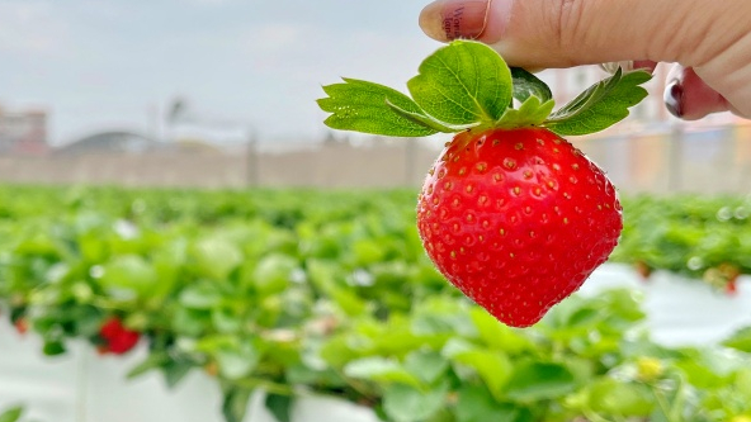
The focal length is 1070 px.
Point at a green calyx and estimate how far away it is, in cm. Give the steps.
Location: (477, 99)
Edges: (317, 102), (645, 94)
Apparent span = √((645 − 317)² + (102 − 94)²) = 328 px
Physical span ≈ 5.7 cm
Depth = focal length × physical span / apparent span = 1070 × 5.7 / 328 = 18.6 cm
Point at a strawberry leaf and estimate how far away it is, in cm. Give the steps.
Location: (374, 110)
Edges: (322, 98), (447, 128)
Apparent span = √((447 − 322)² + (128 − 98)²) = 129 px
Physical span ≈ 2.2 cm
Depth = focal length × physical span / apparent span = 1070 × 2.2 / 129 = 18.2 cm
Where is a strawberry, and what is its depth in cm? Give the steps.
Location: (501, 175)
Edges: (420, 66), (585, 279)
Apparent span = √((585 − 420)² + (279 − 66)²) = 269 px
Physical span ≈ 5.2 cm
Depth = focal length × physical span / apparent span = 1070 × 5.2 / 269 = 20.7 cm
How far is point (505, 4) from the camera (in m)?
0.213
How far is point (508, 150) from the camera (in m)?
0.204
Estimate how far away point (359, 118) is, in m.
0.186
